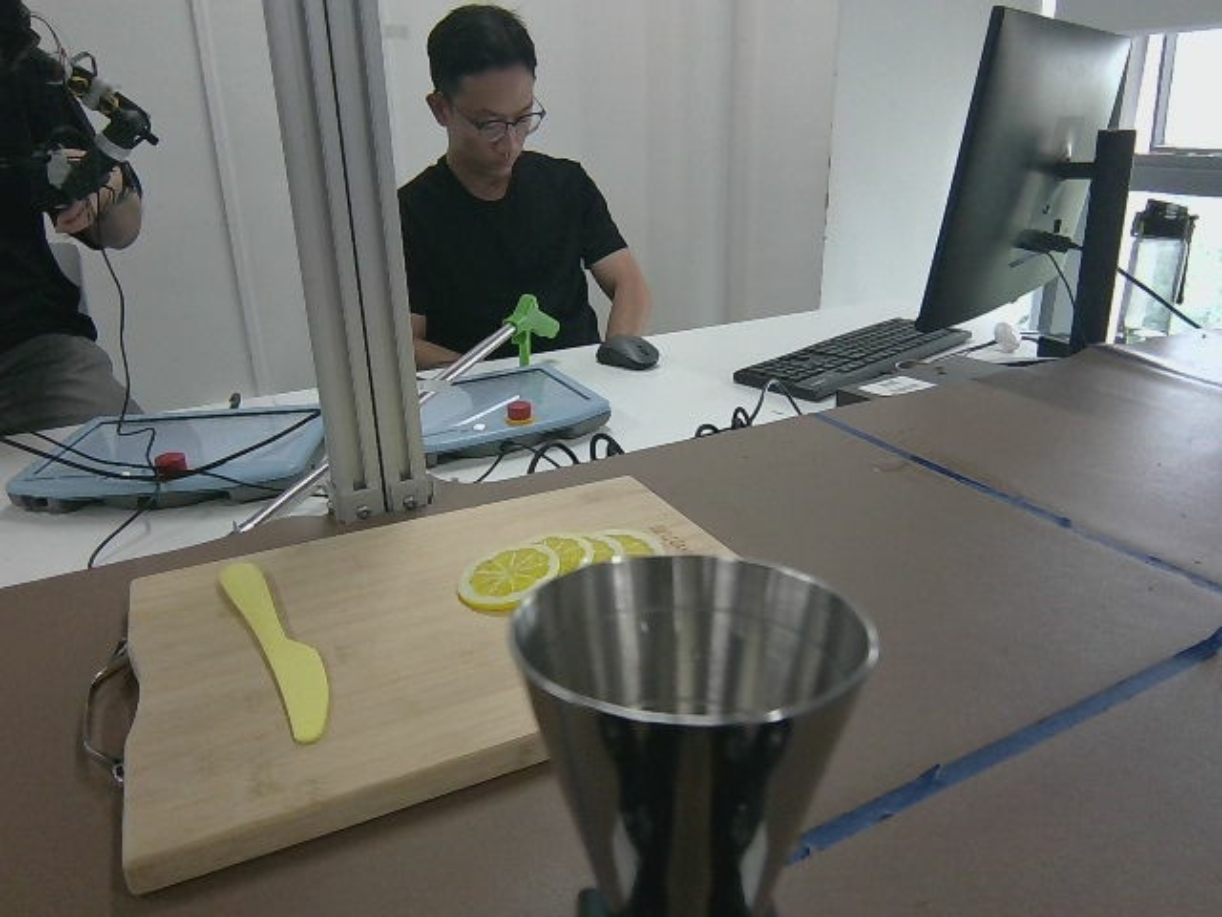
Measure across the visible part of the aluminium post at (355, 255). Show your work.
True size ≈ 6.2 cm
Endpoints: (300, 263), (401, 250)
Size in the image = √((401 - 300)² + (263 - 250)²) = 102 px
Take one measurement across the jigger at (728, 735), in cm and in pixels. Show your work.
True size ≈ 5.8 cm
Endpoints: (543, 735), (841, 735)
Size in the image = 841 - 543 = 298 px
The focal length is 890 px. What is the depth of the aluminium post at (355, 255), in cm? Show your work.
Depth = focal length × true size / size in the image = 890 × 6.2 / 102 = 54.1 cm
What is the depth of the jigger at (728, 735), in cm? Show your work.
Depth = focal length × true size / size in the image = 890 × 5.8 / 298 = 17.3 cm
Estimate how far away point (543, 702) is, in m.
0.175
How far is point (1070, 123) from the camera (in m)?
1.046
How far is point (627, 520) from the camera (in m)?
0.577
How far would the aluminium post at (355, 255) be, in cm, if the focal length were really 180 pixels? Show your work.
Depth = focal length × true size / size in the image = 180 × 6.2 / 102 = 10.9 cm
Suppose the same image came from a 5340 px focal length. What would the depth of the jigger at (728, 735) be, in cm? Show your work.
Depth = focal length × true size / size in the image = 5340 × 5.8 / 298 = 103.9 cm
